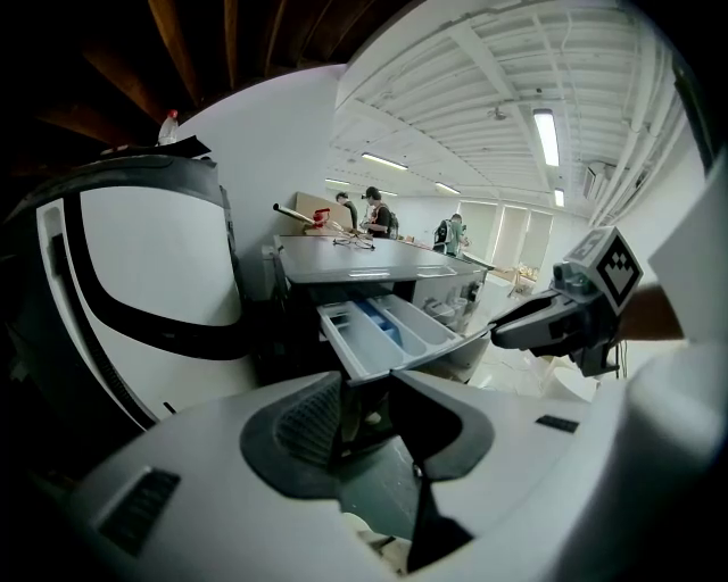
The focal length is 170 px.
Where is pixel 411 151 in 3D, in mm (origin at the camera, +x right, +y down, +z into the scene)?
(982, -3031, 3067)

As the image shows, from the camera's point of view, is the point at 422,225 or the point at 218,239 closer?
the point at 218,239

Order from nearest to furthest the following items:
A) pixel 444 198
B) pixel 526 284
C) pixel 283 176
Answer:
pixel 283 176 → pixel 526 284 → pixel 444 198

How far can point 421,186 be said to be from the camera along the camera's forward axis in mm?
5174

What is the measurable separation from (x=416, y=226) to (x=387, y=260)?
20.549 ft

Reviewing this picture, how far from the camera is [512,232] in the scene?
458.9 centimetres

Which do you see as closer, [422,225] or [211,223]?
[211,223]

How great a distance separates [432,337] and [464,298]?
0.915ft

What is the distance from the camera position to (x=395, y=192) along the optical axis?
19.521ft

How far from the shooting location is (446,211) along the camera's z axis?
208.16 inches

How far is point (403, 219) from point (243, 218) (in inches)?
232.26

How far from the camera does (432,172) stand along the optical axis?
4.03 metres

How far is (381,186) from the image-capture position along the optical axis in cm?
560.0

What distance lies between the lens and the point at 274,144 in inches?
41.33

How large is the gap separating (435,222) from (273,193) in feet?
18.42

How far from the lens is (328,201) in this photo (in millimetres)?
1510

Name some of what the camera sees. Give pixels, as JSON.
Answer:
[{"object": "drawer", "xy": [387, 331]}]

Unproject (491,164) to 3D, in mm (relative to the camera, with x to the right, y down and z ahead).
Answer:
(2663, -2684, 2646)
